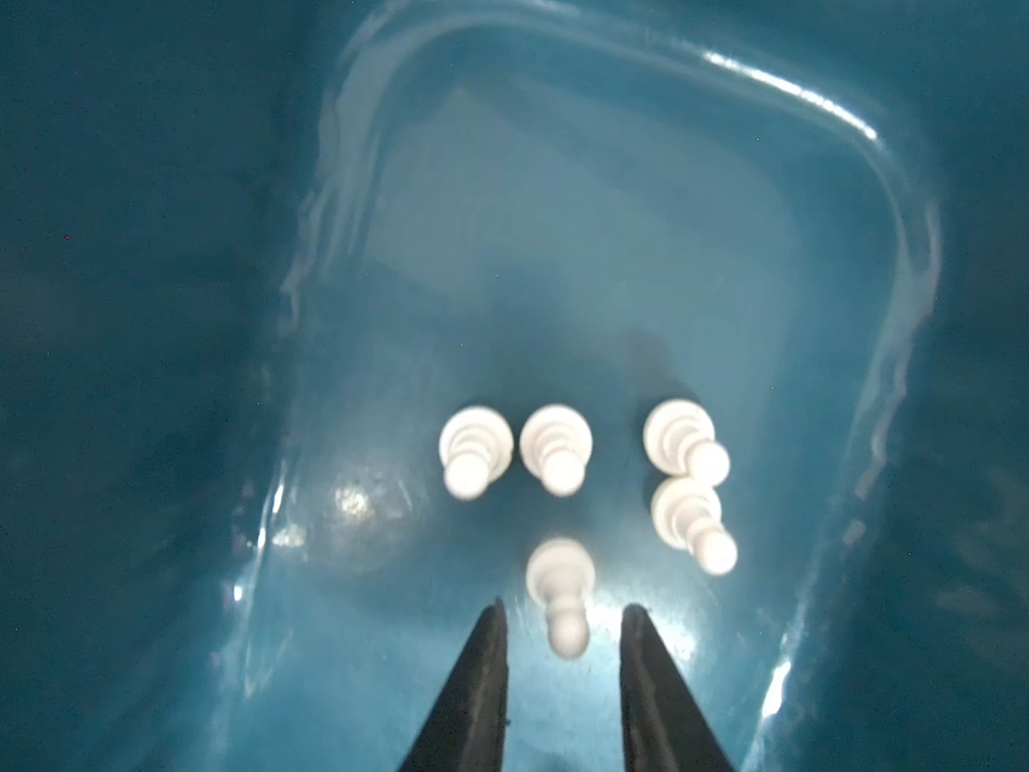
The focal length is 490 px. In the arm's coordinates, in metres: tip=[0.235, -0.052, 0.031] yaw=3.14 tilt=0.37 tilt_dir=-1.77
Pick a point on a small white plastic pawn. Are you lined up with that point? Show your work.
Small white plastic pawn: at (686, 507)
Going straight down, the gripper lands at: (562, 640)
Gap right in the picture ≈ 0.029 m
Gap up in the picture ≈ 0.018 m
Picture right, in the arm's axes = (cos(yaw), sin(yaw)) = (cos(3.14), sin(3.14)) = (-1.000, 0.002)
Picture up, in the arm's axes = (-sin(yaw), cos(yaw)) = (-0.002, -1.000)
Move = gap right × picture right + gap up × picture up = 0.029 × (-1.000, 0.002) + 0.018 × (-0.002, -1.000) = (-0.029, -0.018) m
New position = tip + move = (0.235, -0.052) + (-0.029, -0.018) = (0.206, -0.070) m
Distance to move = √((-0.029)² + (-0.018)²) = 0.034 m
Lined up (within 0.02 m)? 0.034 ≥ 0.02, so no
